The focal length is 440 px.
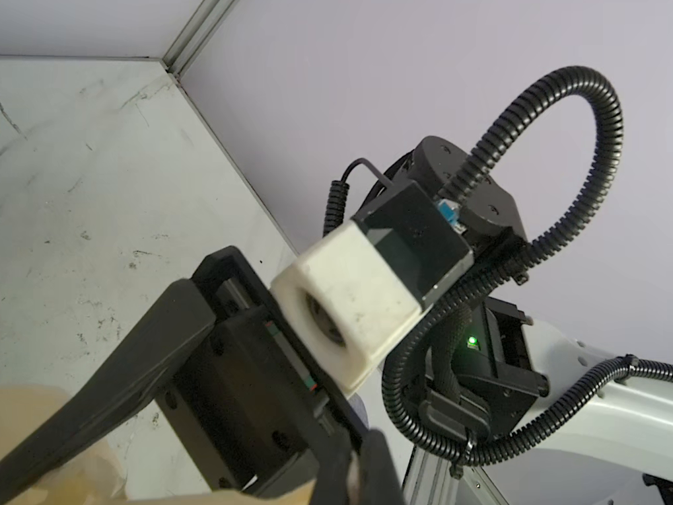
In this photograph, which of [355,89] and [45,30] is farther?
[355,89]

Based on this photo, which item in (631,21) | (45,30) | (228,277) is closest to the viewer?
(228,277)

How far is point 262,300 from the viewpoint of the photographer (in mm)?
185

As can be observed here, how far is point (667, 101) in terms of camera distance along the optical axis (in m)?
0.522

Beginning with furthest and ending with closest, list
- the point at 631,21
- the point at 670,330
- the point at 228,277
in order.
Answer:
the point at 670,330, the point at 631,21, the point at 228,277

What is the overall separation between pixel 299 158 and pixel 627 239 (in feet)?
1.673

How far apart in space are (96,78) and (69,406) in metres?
0.588

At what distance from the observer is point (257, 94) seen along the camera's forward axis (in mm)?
744

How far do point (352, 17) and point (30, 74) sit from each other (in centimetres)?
42.5

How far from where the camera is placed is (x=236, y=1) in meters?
0.701

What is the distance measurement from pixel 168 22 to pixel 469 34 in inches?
18.43

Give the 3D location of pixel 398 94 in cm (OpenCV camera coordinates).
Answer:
(9.4, -22.5, 65.2)

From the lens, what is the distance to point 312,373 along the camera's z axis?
180mm

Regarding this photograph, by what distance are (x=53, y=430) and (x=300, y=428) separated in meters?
0.076

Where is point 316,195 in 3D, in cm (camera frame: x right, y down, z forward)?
(-3.3, -9.5, 76.5)

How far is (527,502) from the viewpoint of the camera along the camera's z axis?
2.700ft

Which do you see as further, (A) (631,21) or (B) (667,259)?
(B) (667,259)

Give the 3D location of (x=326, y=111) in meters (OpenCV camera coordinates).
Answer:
(-0.016, -0.216, 0.706)

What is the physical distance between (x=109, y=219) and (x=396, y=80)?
16.71 inches

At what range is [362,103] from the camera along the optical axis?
67.8cm

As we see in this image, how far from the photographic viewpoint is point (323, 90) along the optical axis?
69.7cm

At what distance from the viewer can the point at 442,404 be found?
25.6 centimetres

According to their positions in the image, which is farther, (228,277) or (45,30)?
(45,30)
